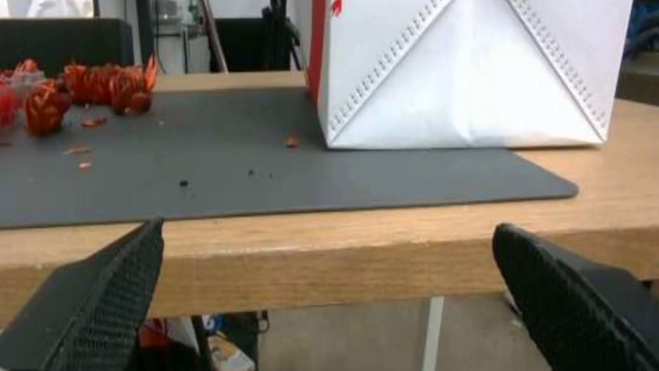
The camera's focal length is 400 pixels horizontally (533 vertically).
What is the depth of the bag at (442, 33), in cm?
26.7
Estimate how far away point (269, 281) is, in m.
0.160
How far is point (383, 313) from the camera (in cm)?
156.5
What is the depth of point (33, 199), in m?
0.210
